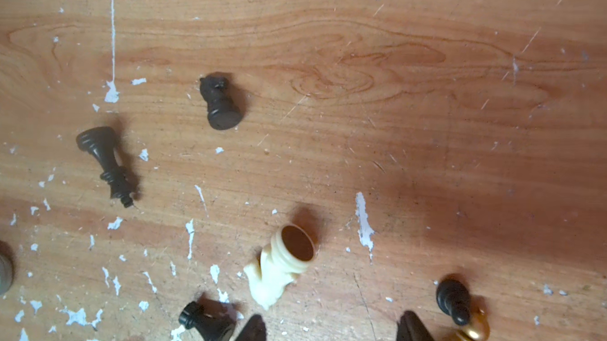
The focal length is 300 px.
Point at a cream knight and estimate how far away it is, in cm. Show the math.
Location: (281, 265)
Endpoints: (250, 293), (307, 234)
Apparent size = √((307 − 250)² + (293 − 234)²) = 82 px
Physical size ≈ 4.2 cm
Distance = focal length × physical size / apparent size = 300 × 4.2 / 82 = 15.4 cm
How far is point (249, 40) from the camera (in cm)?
17.8
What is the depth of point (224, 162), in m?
0.179
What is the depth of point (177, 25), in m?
0.188
